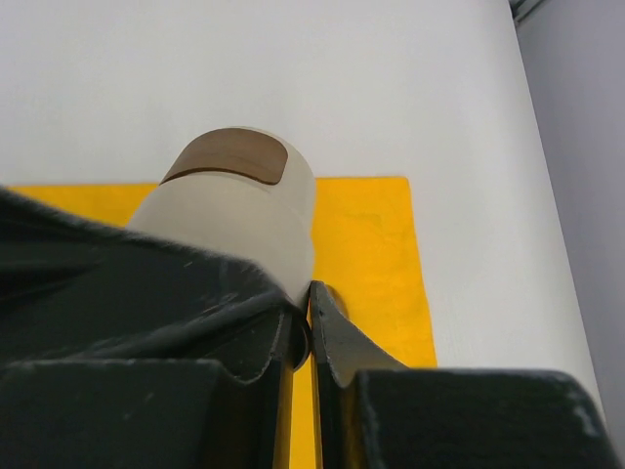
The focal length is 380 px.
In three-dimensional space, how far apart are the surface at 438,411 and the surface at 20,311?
6.0 centimetres.
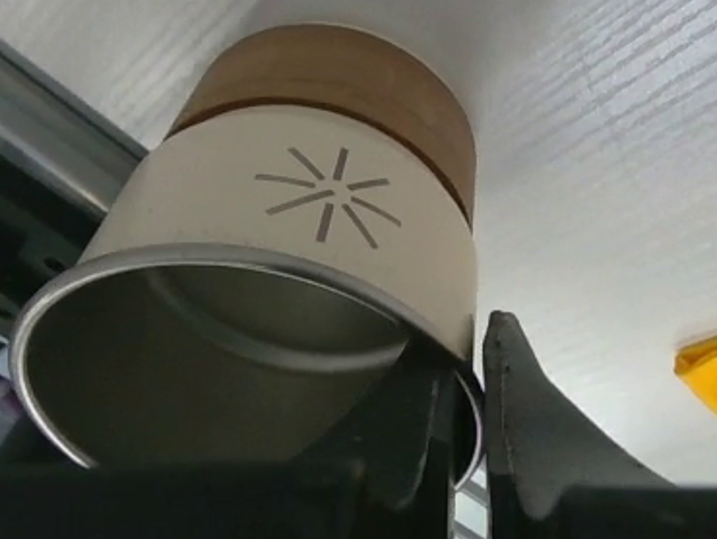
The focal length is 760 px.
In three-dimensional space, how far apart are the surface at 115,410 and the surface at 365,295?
6.3 centimetres.
